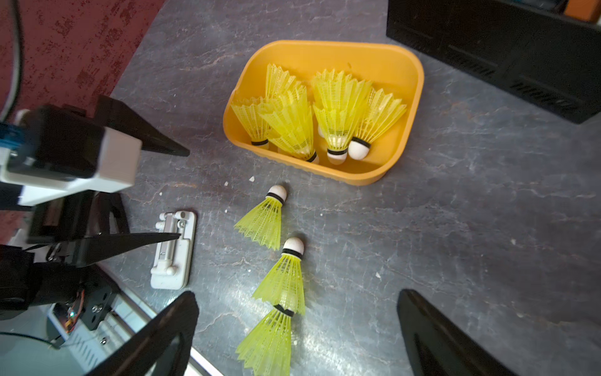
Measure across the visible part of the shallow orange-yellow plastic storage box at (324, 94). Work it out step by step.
True size ≈ 16.8 cm
Opposite edges: (302, 169), (341, 42)
Size in pixels = √((341 − 302)² + (169 − 42)²) = 133 px
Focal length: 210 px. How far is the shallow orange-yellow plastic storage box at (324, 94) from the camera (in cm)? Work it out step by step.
Depth = focal length × true size ÷ size in pixels = 210 × 16.8 ÷ 133 = 26.5 cm
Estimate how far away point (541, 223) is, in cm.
21.6
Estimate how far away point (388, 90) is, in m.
0.297
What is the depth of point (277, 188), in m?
0.297
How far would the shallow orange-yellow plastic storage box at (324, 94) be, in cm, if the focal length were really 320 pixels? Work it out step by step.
Depth = focal length × true size ÷ size in pixels = 320 × 16.8 ÷ 133 = 40.4 cm
